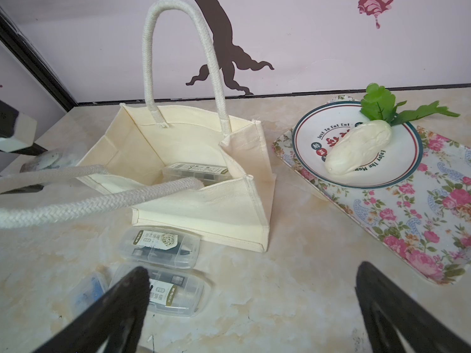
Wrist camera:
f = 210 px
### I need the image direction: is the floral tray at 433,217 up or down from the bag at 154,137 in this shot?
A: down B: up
A

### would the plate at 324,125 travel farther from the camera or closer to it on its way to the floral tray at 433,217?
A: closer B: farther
A

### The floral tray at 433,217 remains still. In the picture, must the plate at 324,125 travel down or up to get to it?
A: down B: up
A

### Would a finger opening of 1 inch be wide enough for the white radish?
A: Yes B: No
B

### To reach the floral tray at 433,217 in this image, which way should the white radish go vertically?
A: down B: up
A

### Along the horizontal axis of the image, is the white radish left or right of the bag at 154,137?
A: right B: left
A

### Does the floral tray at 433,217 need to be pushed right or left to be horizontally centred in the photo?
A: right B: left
B

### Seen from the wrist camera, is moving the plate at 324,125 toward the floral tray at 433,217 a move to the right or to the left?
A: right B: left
A

